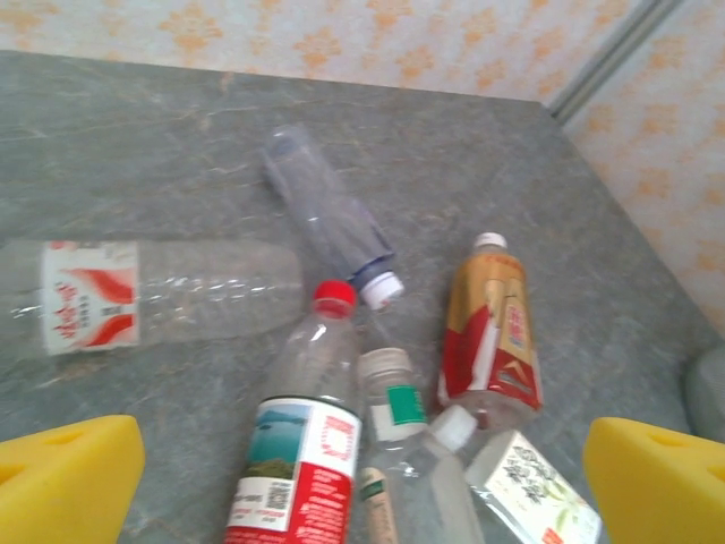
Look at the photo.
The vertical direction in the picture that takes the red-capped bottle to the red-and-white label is up.
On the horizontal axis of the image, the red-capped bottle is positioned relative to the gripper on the left.
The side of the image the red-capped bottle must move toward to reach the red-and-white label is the left.
